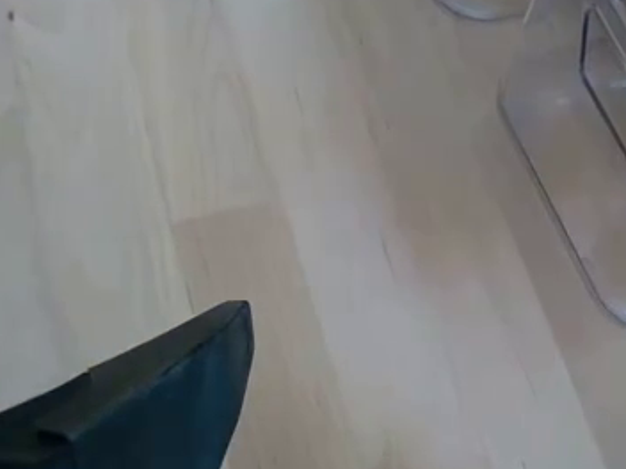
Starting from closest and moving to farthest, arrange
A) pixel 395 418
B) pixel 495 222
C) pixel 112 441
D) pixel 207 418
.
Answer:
pixel 112 441, pixel 207 418, pixel 395 418, pixel 495 222

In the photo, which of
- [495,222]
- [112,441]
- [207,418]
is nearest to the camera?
[112,441]

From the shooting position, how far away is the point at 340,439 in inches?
9.15

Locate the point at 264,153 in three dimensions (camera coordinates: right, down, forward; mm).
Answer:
(-21, -36, 268)

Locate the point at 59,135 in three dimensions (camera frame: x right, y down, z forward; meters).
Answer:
(-0.106, -0.042, 0.268)

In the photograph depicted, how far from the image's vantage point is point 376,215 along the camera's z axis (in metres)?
0.26

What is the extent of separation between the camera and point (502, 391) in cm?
23.8

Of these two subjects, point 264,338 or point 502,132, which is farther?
point 502,132

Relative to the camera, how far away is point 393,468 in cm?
22.9

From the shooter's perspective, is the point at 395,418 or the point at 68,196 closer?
the point at 395,418

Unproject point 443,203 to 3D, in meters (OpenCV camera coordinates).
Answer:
(0.061, -0.014, 0.263)

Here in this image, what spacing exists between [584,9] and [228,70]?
6.29 inches

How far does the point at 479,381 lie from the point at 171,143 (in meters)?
0.17

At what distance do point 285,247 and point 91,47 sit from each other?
5.02 inches

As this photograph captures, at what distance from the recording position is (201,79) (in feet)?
0.91

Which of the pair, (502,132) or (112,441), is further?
(502,132)

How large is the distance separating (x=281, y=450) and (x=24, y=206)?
0.14 meters

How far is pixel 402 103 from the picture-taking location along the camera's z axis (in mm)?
277

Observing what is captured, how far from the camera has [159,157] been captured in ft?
0.88

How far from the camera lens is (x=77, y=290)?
0.25 meters

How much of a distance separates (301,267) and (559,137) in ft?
0.47

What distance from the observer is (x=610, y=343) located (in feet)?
0.80
